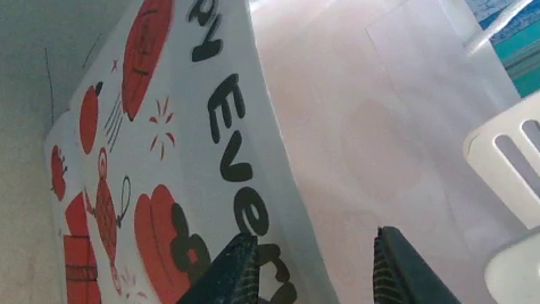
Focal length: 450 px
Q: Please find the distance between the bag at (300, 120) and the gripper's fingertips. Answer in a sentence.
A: The separation between the fingertips and the bag at (300, 120) measures 6.1 in.
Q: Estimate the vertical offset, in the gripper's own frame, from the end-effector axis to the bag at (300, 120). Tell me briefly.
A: Shift 2.0 in down.
